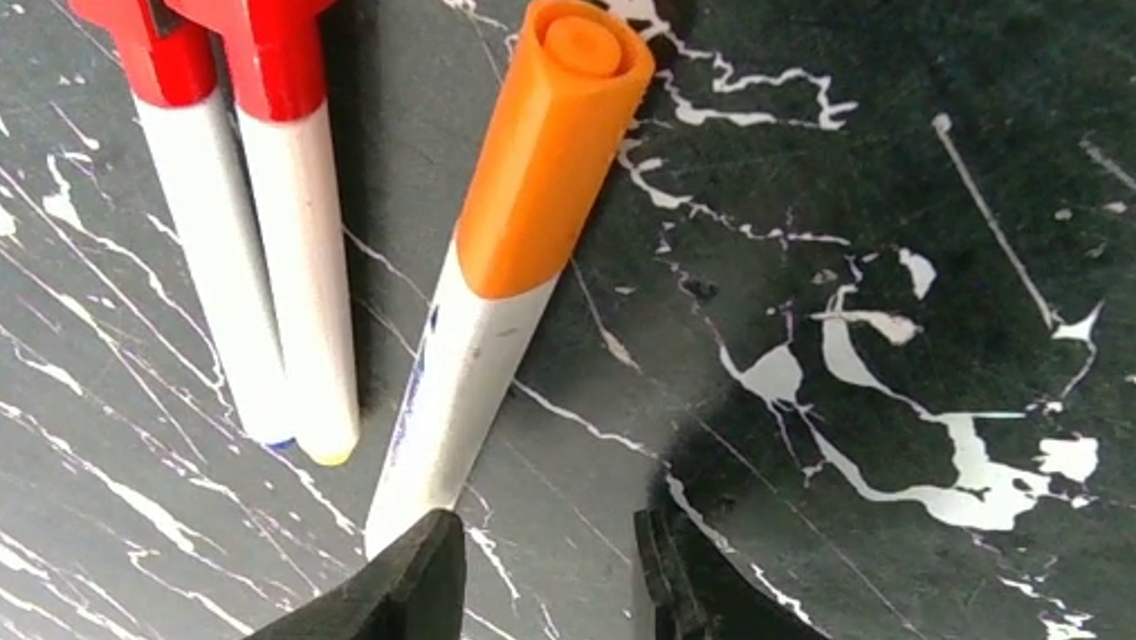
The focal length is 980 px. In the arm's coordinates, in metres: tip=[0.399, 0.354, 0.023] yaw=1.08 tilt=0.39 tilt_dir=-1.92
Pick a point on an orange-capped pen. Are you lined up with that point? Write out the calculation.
Orange-capped pen: pixel (582, 59)
Going straight down, the gripper lands at: (565, 490)
Error right in the picture ≈ 0.006 m
Error up in the picture ≈ 0.082 m
Picture right, in the arm's axes = (cos(yaw), sin(yaw)) = (cos(1.08), sin(1.08)) = (0.471, 0.882)
Picture up, in the arm's axes = (-sin(yaw), cos(yaw)) = (-0.882, 0.471)
Move = error right × picture right + error up × picture up = 0.006 × (0.471, 0.882) + 0.082 × (-0.882, 0.471) = (-0.069, 0.044) m
Goal = tip + move = (0.399, 0.354) + (-0.069, 0.044) = (0.330, 0.398) m
Distance to move = √((-0.069)² + 0.044²) = 0.082 m
Lined up (within 0.02 m)? 0.082 ≥ 0.02, so no
